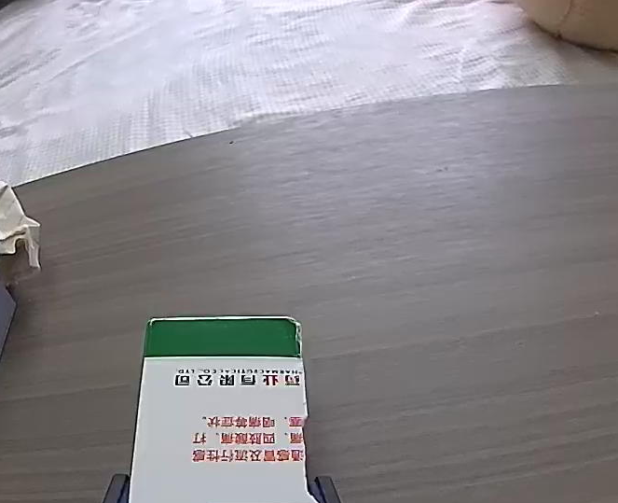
In this image, is the grey wood-grain table at <548, 302> over 5 inches away from the camera? Reply YES or NO.
YES.
For this photo, is the point at <523, 448> or the point at <567, 190> closer to the camera?
I'd say the point at <523, 448>.
Assess if the point at <361, 408> is at a larger distance from the camera than the point at <482, 281>. Reply YES or NO.
NO.
What's the depth to the point at <555, 305> in inches? No need to be exact.
The camera is 7 inches from the point at <555, 305>.
How far back from the lens is the point at <474, 305> in inches? No need to be exact.
7 inches from the camera.
